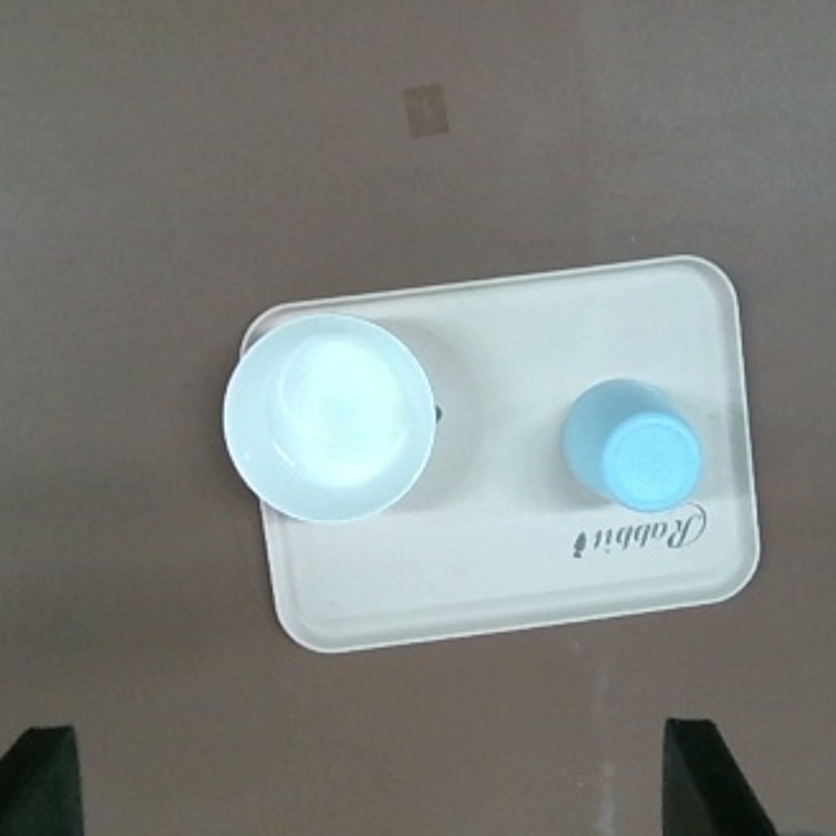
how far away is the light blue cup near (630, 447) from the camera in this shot around 53.2 cm
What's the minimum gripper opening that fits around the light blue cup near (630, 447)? around 6.9 cm
